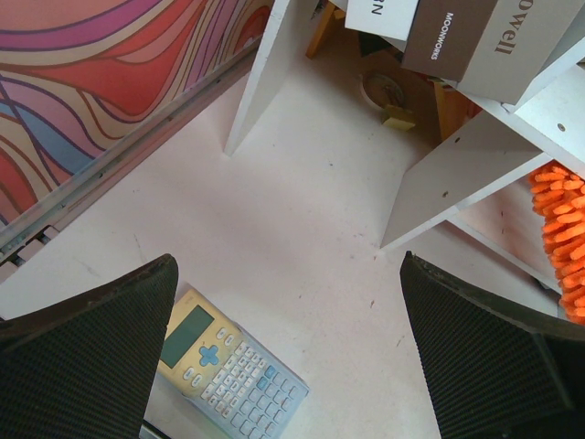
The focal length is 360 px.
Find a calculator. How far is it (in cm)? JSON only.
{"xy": [228, 375], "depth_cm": 34.1}
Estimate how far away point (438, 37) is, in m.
0.218
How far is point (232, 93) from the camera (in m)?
0.505
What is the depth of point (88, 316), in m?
0.085
